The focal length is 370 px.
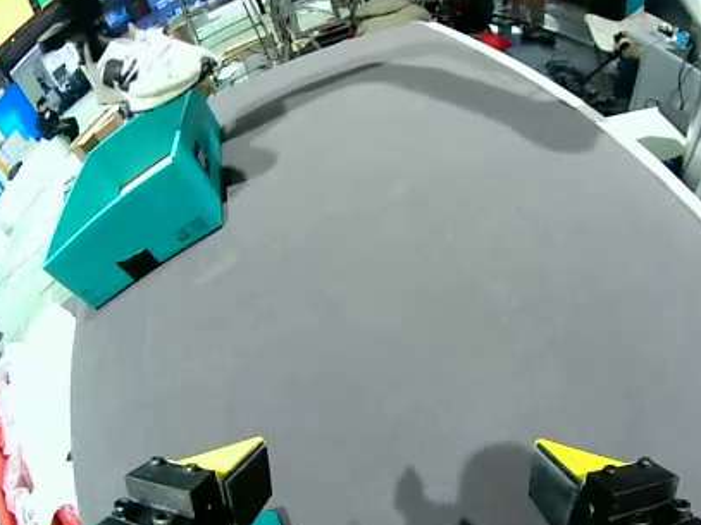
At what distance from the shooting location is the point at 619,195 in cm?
37.7

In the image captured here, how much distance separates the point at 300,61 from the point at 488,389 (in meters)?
0.954

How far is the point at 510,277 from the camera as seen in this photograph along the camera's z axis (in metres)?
0.353

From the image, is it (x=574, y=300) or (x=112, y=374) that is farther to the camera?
(x=112, y=374)

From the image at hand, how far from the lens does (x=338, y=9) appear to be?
80.18 inches

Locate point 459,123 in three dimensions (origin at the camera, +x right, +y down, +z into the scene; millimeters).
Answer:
(163, -228, 536)

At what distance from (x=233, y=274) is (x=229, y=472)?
0.405m

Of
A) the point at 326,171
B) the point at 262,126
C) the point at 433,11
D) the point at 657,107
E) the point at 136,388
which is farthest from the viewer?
the point at 433,11

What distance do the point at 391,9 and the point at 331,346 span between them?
6.547 feet

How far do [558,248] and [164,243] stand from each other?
1.767 feet

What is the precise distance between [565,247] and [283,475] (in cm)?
38.3

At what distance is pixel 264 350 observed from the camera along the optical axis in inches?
15.25

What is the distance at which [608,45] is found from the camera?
58.94 inches

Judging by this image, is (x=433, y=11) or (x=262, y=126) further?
(x=433, y=11)

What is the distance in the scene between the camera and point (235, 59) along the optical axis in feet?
11.691

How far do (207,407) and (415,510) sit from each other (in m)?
0.250

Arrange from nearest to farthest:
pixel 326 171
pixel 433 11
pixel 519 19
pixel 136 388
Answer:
pixel 136 388, pixel 326 171, pixel 433 11, pixel 519 19

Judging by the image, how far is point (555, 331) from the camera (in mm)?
305

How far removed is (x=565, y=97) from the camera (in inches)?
20.91

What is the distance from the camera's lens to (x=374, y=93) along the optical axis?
660mm

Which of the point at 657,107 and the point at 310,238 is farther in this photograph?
the point at 657,107

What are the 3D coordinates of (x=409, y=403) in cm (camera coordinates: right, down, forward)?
(5.1, 12.7, 30.9)

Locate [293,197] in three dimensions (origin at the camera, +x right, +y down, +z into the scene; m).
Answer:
(-0.084, -0.096, 0.524)
